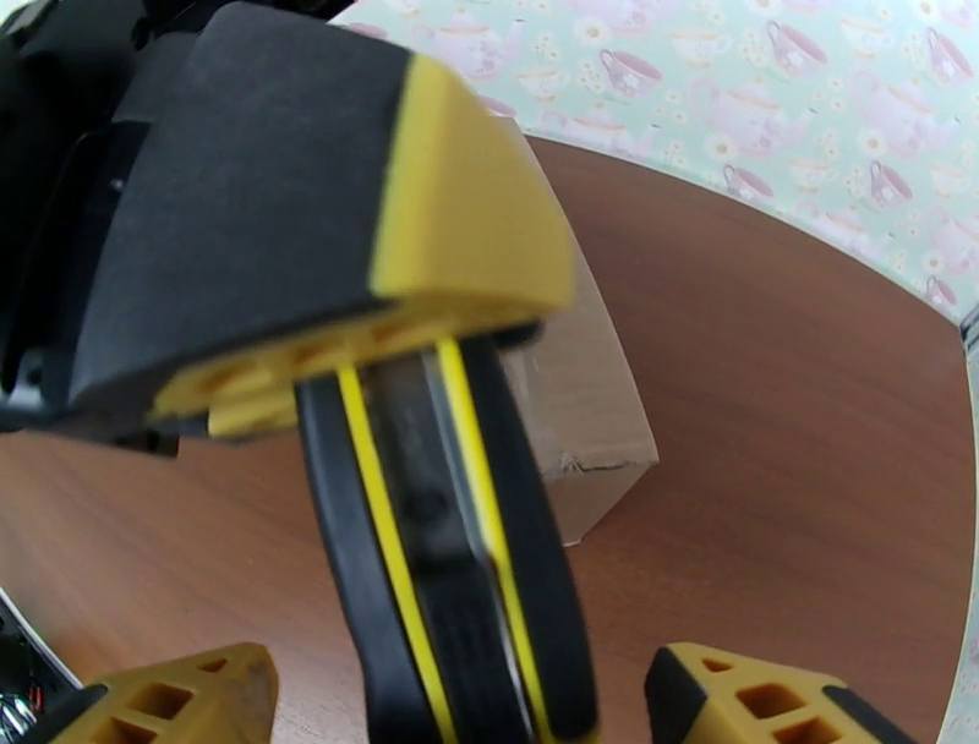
Prompt: Side offset from my fingertips to the black-and-yellow cutter @ (441,550)? Roughly is fine.
Response: Left 6 millimetres.

Prompt: What up/down adjustment of the end effector, in its own frame, centers it on the black-and-yellow cutter @ (441,550)? Roughly is fine.
Response: Up 39 millimetres.

